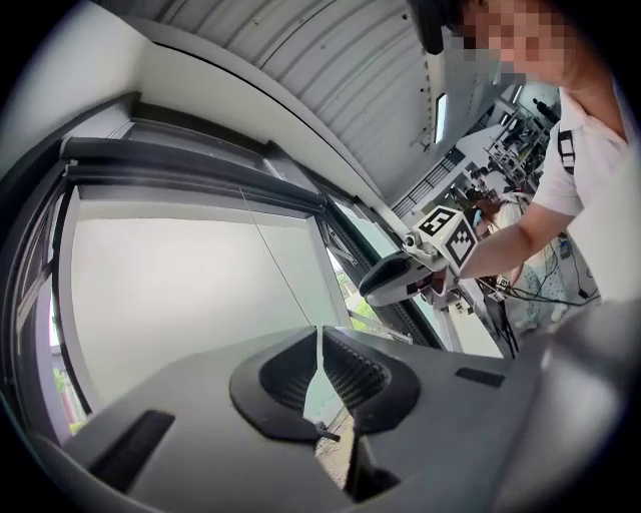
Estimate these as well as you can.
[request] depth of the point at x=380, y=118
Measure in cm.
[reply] 152.8
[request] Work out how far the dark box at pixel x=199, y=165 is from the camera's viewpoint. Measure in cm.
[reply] 25.4
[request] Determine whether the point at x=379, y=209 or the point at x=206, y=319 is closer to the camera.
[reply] point at x=206, y=319
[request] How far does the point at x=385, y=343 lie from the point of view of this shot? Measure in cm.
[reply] 7.3
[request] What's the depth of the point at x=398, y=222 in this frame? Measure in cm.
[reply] 291.6
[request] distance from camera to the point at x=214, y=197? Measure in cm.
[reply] 33.5
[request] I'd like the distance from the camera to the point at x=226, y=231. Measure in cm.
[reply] 38.8
